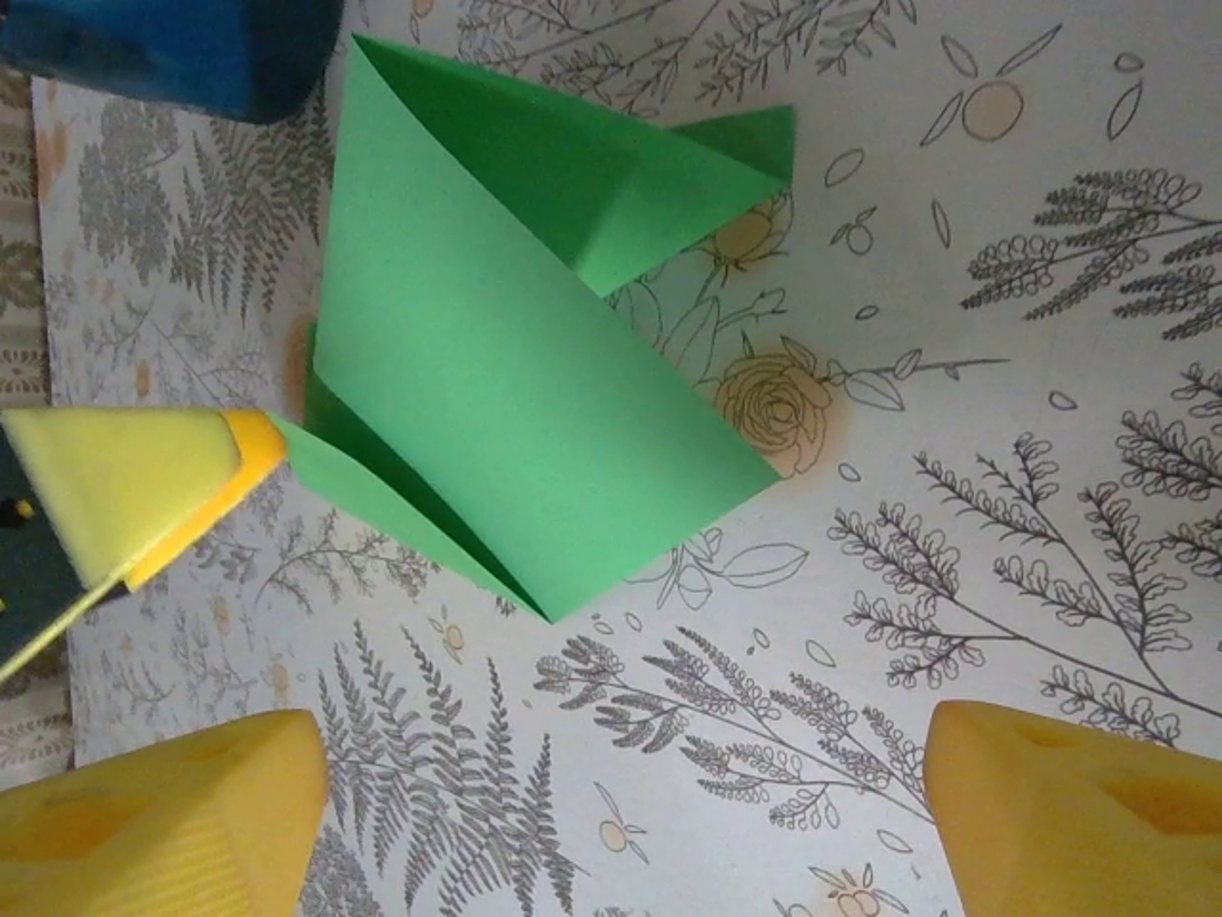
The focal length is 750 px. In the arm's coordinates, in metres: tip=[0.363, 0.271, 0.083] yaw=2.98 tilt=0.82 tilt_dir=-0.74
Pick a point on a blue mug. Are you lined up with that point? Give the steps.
Blue mug: at (231, 58)
Where the gripper would land if lowered straight down: (853, 632)
Offset right in the picture: about -0.180 m
Offset up in the picture: about 0.158 m
Picture right, in the arm's axes = (cos(yaw), sin(yaw)) = (cos(2.98), sin(2.98)) = (-0.987, 0.161)
Picture up, in the arm's axes = (-sin(yaw), cos(yaw)) = (-0.161, -0.987)
Move = offset right * picture right + offset up * picture up = -0.180 * (-0.987, 0.161) + 0.158 * (-0.161, -0.987) = (0.152, -0.185) m
Target = tip + move = (0.363, 0.271) + (0.152, -0.185) = (0.515, 0.086) m
Length of the move = sqrt(0.152^2 + (-0.185)^2) = 0.239 m
Lined up (within 0.02 m)? 0.239 >= 0.02, so no
